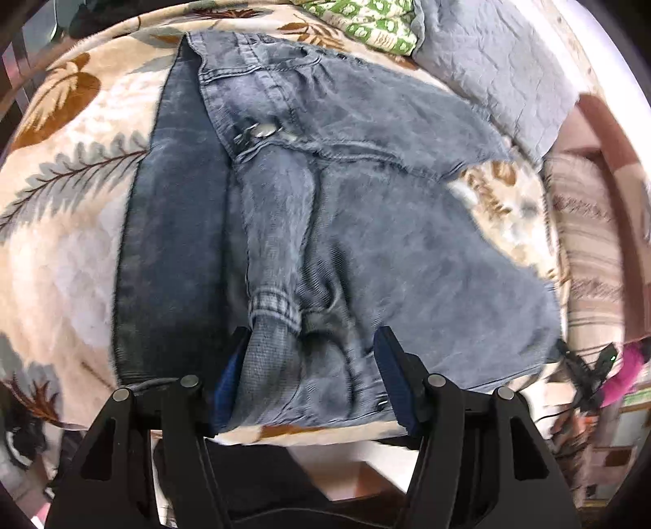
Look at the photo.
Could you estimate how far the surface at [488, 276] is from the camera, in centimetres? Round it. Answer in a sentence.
The distance from the camera to the surface at [488, 276] is 20 centimetres.
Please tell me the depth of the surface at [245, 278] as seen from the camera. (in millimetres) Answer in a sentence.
The camera is separated from the surface at [245, 278] by 133 millimetres.
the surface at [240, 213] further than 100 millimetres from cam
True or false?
True.
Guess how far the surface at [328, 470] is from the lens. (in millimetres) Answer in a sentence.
The distance from the camera to the surface at [328, 470] is 503 millimetres.
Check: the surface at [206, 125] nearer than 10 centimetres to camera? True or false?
False.
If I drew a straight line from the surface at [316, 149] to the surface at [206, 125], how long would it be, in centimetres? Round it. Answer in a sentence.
The vector from the surface at [316, 149] to the surface at [206, 125] has a length of 9 centimetres.
